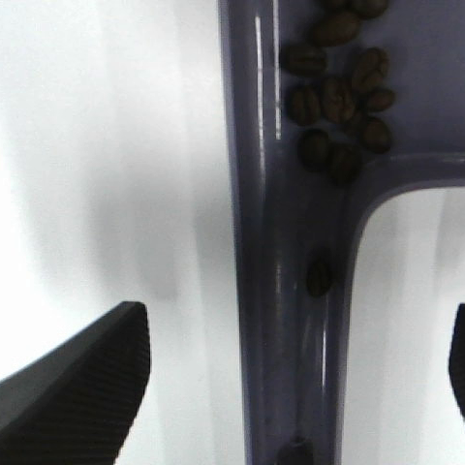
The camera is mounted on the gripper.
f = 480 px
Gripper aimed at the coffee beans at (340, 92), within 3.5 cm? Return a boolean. false
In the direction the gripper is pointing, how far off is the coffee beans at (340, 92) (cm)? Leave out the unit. 5.2
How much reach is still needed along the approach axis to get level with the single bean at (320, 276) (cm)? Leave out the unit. 5.2
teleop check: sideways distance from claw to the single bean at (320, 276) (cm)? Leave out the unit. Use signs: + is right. +0.7
